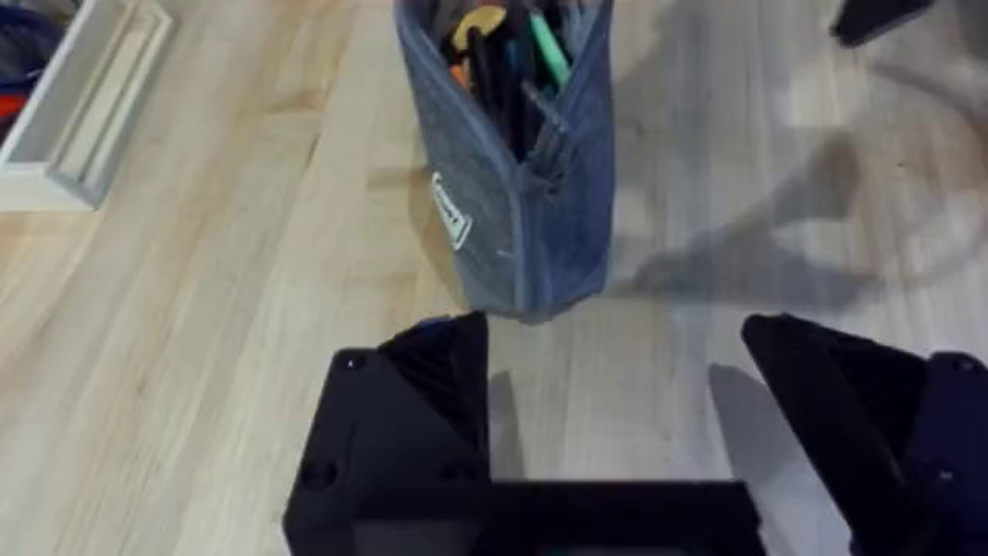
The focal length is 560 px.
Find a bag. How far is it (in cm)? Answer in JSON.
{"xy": [517, 201], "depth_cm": 23.6}
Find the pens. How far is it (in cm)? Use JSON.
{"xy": [510, 56], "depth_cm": 33.2}
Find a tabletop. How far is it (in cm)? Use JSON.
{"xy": [201, 355], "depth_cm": 31.8}
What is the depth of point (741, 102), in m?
0.335
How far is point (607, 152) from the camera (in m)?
0.273
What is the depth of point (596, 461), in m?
0.260
